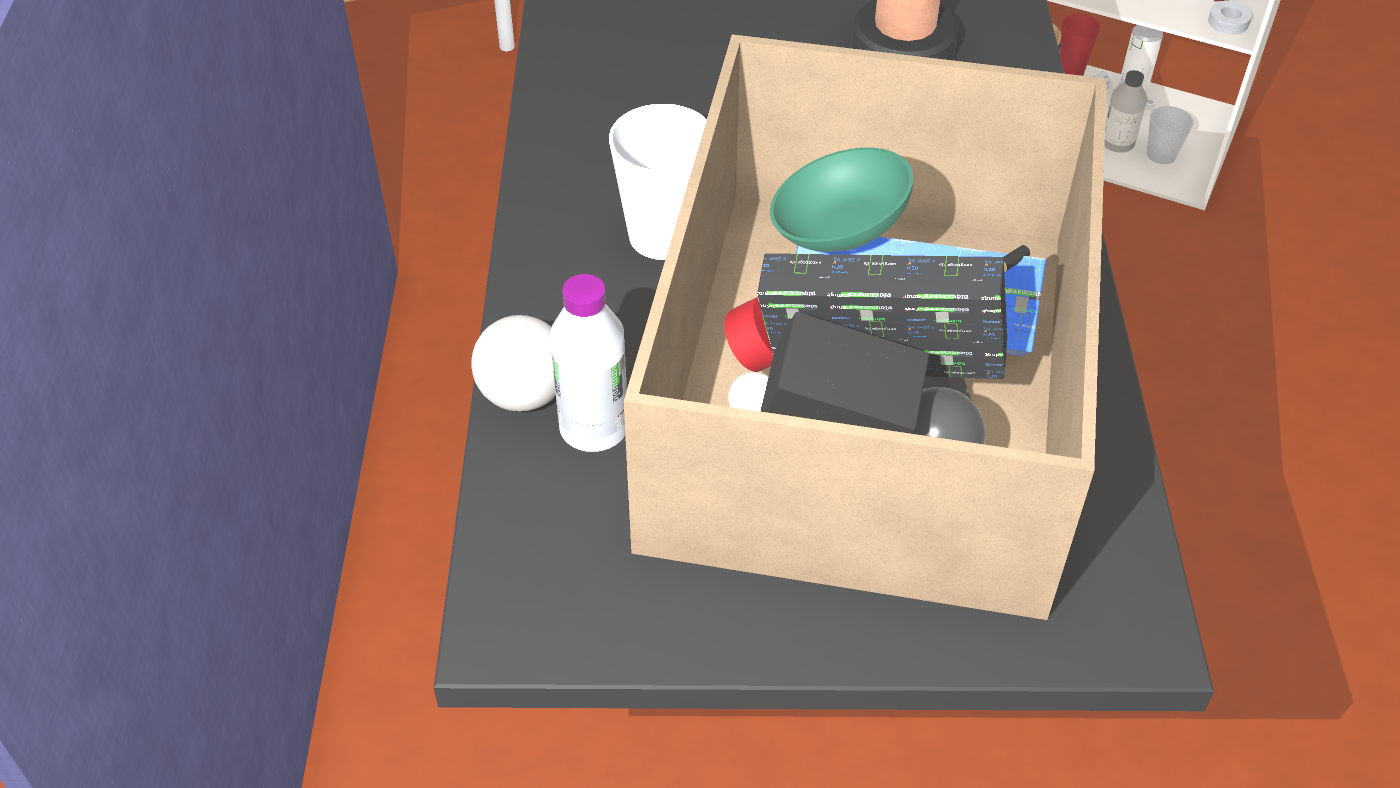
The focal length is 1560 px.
What's the depth of the ball seen at <515, 363> in this frame, in m? Answer in a sentence.

I'd estimate 1.17 metres.

What's the depth of the bowl seen at <843, 199> in this frame, in m? Answer in a sentence.

I'd estimate 1.22 metres.

What's the depth of the box seen at <845, 377> in this frame, in m? Answer in a sentence.

I'd estimate 1.05 metres.

What's the depth of the cup seen at <651, 189> in this frame, in m? Answer in a sentence.

I'd estimate 1.26 metres.

What's the depth of pixel <391, 468> in this frame, in m? Answer in a sentence.

I'd estimate 2.27 metres.

What's the depth of pixel <1183, 320> in this frame, in m? Answer in a sentence.

I'd estimate 2.47 metres.

Pixel <1013, 354> and pixel <1230, 604>: which one is nearer to the camera? Tell me briefly.

Pixel <1013, 354>, by the look of it.

